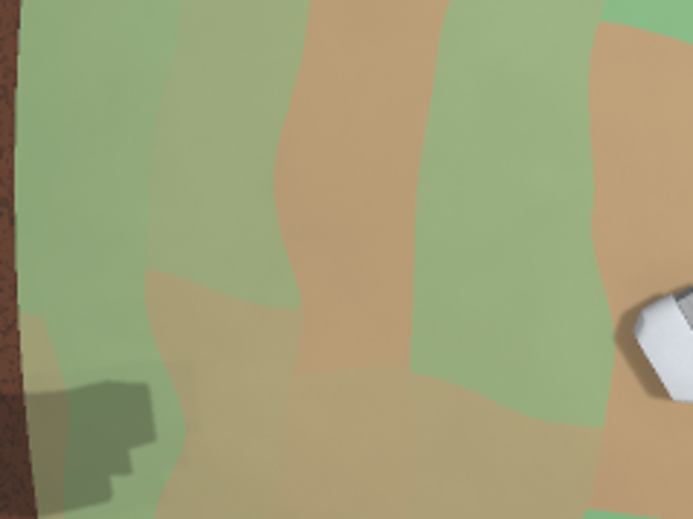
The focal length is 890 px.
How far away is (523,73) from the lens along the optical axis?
28.0 cm

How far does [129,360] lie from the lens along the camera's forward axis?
344 millimetres

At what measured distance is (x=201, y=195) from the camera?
12.55 inches

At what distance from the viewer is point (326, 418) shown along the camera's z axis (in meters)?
0.33

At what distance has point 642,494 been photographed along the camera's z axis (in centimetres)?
30.7

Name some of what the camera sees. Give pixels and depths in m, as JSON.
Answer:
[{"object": "plug", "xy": [688, 346], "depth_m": 0.278}]
